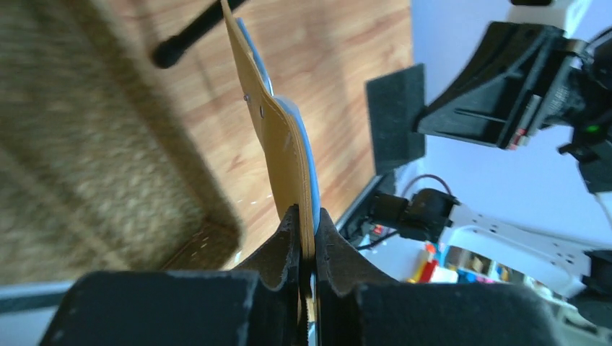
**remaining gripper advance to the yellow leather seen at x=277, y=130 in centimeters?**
About 1.9 cm

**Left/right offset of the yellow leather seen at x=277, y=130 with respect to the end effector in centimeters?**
1.3 cm left

